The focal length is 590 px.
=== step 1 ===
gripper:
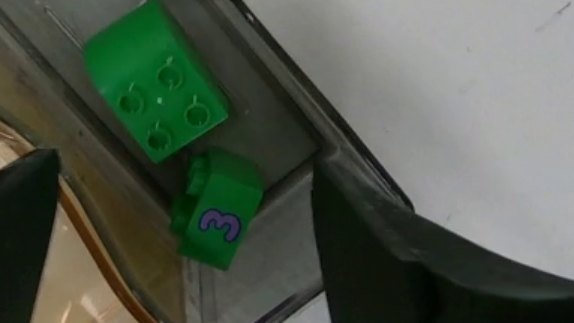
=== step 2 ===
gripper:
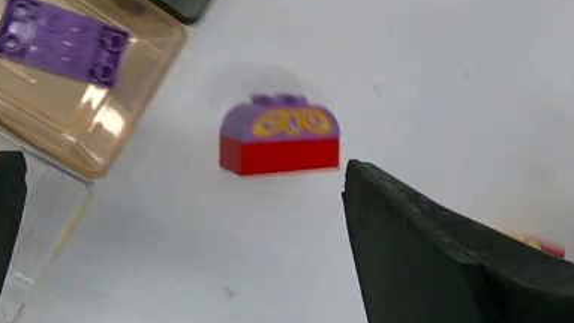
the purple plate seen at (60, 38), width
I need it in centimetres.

3.2 cm.

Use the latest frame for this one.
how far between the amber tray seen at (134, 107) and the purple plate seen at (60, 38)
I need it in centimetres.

5.5 cm.

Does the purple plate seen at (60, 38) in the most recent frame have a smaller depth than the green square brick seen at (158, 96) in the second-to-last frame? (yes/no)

No.

